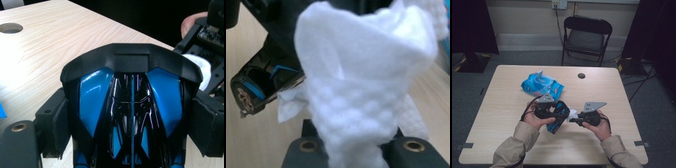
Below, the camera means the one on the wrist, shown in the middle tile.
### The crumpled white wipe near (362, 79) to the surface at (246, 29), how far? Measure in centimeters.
Close to 32.7 centimeters.

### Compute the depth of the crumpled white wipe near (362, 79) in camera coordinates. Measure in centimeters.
7.2 centimeters from the camera.

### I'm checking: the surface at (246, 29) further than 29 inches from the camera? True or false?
False.

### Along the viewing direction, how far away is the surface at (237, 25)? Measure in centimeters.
Somewhere near 36.7 centimeters.

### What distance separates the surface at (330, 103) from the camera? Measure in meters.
About 0.074 meters from the camera.

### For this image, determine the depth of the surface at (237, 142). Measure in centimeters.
20.9 centimeters.

